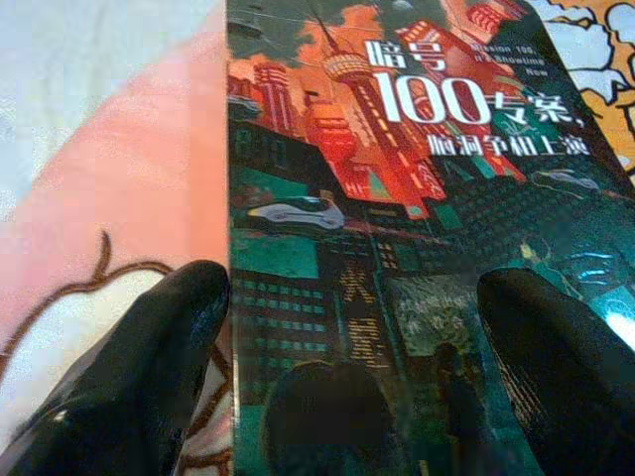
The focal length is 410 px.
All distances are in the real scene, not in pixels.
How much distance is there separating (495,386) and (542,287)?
0.03 metres

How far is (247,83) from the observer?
14.5 cm

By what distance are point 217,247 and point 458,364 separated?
76 mm

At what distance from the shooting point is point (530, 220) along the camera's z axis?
0.13m

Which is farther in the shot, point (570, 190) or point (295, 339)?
point (570, 190)

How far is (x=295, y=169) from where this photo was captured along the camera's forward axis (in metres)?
0.13

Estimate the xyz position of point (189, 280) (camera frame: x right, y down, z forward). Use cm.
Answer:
(-2.9, 0.9, 8.8)

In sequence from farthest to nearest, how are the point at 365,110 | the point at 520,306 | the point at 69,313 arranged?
the point at 365,110, the point at 69,313, the point at 520,306

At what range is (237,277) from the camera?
0.11 metres

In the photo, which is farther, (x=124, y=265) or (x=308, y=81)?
(x=308, y=81)

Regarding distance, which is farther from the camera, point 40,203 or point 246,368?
point 40,203

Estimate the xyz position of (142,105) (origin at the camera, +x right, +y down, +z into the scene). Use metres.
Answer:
(-0.072, -0.054, 0.161)

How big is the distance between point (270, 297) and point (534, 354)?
61 mm

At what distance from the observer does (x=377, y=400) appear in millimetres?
95

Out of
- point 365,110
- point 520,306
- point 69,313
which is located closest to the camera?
point 520,306

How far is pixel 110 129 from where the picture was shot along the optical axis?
6.06 inches

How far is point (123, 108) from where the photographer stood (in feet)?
0.53

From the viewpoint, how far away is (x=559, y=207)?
0.434ft

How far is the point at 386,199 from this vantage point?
5.01 inches

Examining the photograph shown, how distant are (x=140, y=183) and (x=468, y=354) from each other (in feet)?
0.38

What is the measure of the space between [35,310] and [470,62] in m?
0.18

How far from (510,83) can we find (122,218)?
153 mm

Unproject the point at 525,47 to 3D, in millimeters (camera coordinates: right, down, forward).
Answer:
(88, -83, 172)
